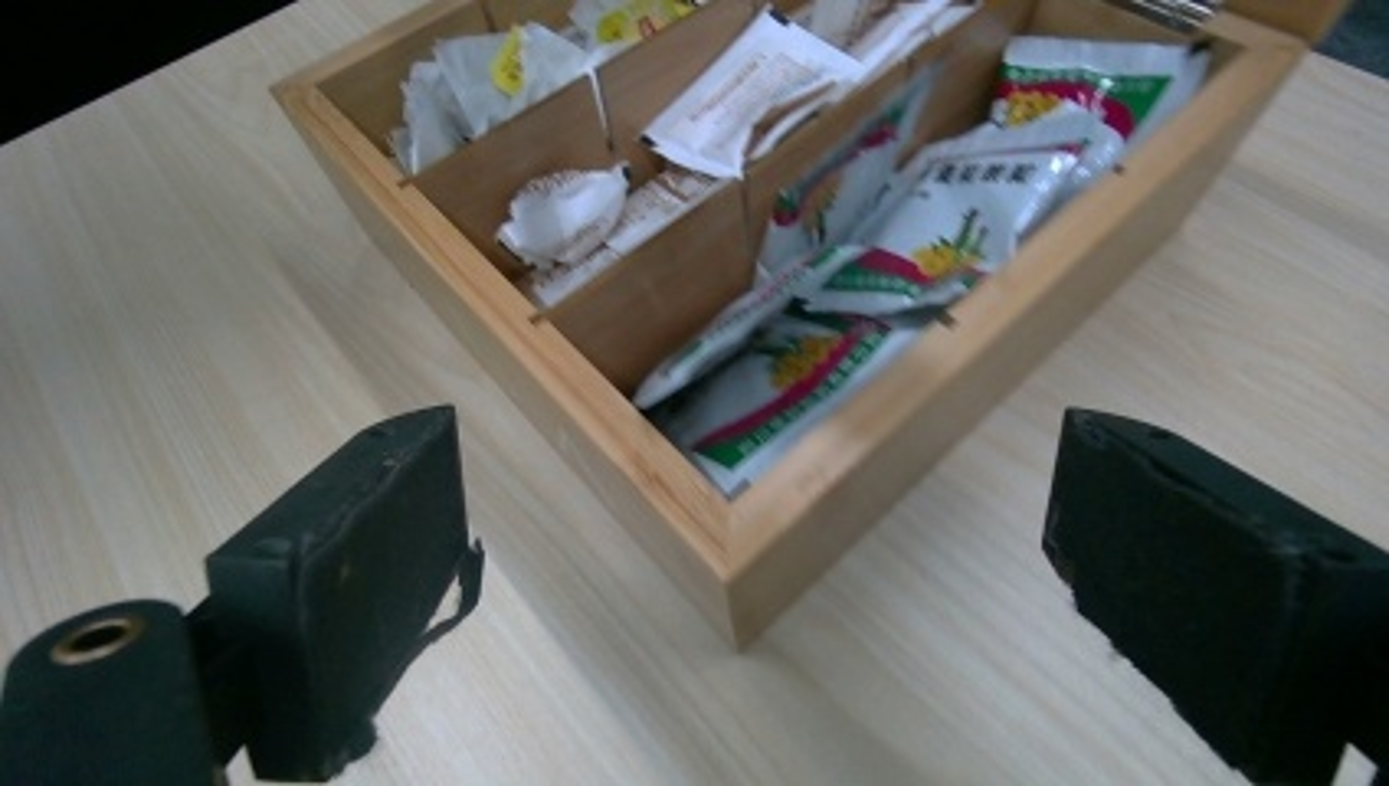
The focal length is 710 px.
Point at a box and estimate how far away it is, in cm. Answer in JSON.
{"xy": [745, 548], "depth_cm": 14.3}
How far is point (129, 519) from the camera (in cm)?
24.4
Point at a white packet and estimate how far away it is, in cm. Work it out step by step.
Position in the image: (565, 204)
Edges: (507, 224), (621, 211)
Apparent size = sqrt((621 - 507)**2 + (224 - 211)**2) = 115 px
Real size ~ 3.7 cm
Depth = focal length * real size / apparent size = 710 * 3.7 / 115 = 22.8 cm
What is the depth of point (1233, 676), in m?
0.07
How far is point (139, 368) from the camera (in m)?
0.28
